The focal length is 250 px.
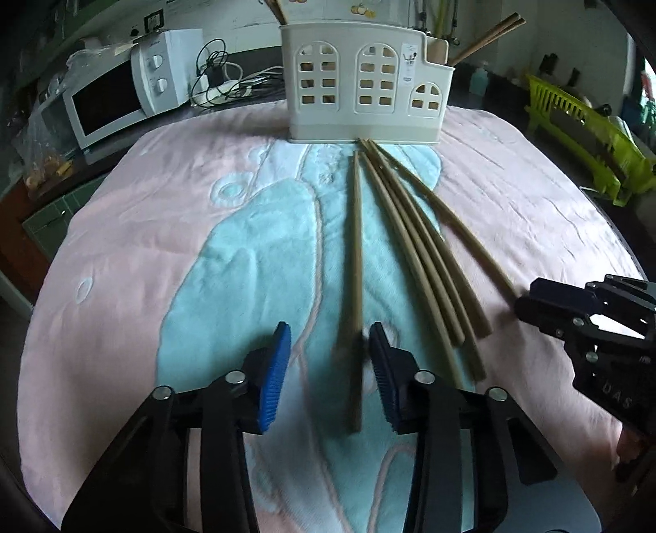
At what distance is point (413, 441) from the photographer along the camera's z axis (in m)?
0.095

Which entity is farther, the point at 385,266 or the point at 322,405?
the point at 385,266

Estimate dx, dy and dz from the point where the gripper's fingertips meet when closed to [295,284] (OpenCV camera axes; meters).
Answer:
(-0.020, -0.023, 0.019)

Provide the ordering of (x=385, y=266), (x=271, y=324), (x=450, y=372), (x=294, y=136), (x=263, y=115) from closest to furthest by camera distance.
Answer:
(x=450, y=372), (x=271, y=324), (x=385, y=266), (x=294, y=136), (x=263, y=115)

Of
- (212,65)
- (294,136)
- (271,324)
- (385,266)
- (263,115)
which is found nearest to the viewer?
(271,324)

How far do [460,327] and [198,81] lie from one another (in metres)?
0.770

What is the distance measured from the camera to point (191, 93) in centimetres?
50.0

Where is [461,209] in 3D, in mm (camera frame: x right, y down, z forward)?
(114, -48, 195)

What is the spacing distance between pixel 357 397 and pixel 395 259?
9.0cm

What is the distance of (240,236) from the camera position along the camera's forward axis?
0.172m

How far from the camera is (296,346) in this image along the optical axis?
0.126 meters

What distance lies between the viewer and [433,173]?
0.232m

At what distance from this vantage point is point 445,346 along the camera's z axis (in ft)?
0.395

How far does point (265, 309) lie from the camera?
0.454 ft

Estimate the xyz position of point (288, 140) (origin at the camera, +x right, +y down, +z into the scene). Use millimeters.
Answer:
(-51, -148, 273)

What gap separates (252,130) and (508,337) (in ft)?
1.178

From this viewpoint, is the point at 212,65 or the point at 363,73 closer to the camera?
the point at 363,73

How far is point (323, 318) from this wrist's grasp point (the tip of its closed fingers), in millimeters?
9

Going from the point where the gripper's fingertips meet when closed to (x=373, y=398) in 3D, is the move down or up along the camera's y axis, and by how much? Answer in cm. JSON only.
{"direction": "down", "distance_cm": 3.0}

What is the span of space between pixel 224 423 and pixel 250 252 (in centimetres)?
12.4

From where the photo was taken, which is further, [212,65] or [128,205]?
[212,65]

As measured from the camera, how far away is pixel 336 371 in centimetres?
11.9

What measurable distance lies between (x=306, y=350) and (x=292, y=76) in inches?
10.07

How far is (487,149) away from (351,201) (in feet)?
0.843

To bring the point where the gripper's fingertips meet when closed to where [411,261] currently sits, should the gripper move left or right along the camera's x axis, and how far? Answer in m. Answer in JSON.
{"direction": "right", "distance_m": 0.051}

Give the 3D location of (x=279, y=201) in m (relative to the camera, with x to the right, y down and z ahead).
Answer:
(-0.041, -0.051, 0.198)

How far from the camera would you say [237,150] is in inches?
10.30
